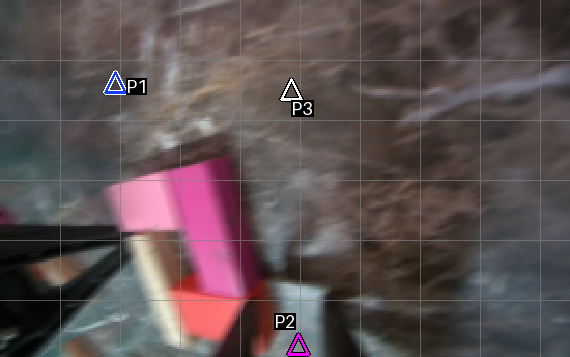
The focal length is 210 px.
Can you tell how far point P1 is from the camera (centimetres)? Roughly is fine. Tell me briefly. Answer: That's 13 cm.
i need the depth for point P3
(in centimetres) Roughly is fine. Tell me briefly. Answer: 8 cm or so.
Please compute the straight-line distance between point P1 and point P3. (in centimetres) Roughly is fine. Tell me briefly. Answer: 11 cm
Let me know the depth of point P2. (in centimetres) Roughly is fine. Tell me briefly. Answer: 11 cm or so.
